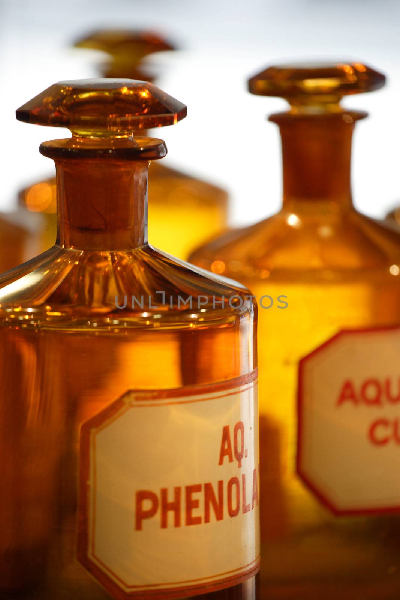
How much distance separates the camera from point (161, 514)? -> 39.0 cm
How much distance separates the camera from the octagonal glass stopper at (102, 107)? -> 38.1 cm
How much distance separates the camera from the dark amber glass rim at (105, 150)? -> 38.9 cm
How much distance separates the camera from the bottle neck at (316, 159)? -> 49.3 cm
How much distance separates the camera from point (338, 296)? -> 48.0 cm
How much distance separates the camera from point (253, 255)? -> 49.1 cm
